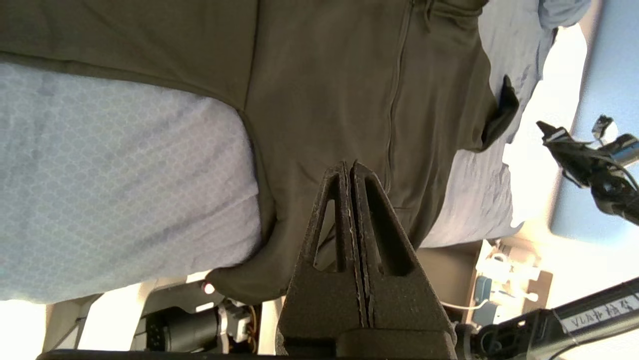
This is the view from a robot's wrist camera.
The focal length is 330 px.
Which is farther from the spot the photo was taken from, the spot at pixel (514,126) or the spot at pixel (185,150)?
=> the spot at pixel (514,126)
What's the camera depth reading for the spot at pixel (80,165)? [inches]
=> roughly 9 inches
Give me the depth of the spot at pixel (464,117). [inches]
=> roughly 27 inches
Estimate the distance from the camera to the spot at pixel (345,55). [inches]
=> roughly 15 inches
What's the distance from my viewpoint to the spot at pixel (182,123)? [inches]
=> roughly 11 inches
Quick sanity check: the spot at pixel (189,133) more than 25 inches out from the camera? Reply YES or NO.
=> NO
